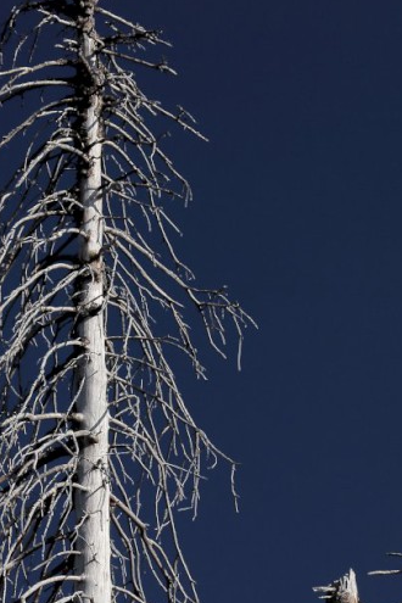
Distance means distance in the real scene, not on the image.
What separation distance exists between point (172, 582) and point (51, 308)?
1962 millimetres

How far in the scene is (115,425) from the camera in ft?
30.8

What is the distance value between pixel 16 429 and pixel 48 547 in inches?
30.2

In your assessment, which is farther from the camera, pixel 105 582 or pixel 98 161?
pixel 98 161

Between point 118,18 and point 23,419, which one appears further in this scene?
point 118,18

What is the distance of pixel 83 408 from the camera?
9.44m

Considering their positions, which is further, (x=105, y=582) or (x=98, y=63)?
(x=98, y=63)

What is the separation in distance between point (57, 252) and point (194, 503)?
2003 mm

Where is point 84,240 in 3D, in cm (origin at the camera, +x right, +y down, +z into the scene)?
(-81, -42, 1012)

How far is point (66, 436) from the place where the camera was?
903 centimetres

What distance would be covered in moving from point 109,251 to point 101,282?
283mm

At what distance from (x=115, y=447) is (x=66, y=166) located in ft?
7.49

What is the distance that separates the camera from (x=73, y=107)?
1062 cm

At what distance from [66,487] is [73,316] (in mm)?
1350

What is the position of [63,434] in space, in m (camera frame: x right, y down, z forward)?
(-0.86, 0.83, 8.99)

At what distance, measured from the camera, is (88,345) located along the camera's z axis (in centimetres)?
959

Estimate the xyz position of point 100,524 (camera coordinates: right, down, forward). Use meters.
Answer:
(-0.63, 1.40, 8.99)

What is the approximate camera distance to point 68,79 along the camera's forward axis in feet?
35.0

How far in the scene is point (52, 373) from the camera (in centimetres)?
950

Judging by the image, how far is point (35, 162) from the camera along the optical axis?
398 inches

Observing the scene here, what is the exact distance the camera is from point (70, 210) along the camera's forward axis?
1024cm
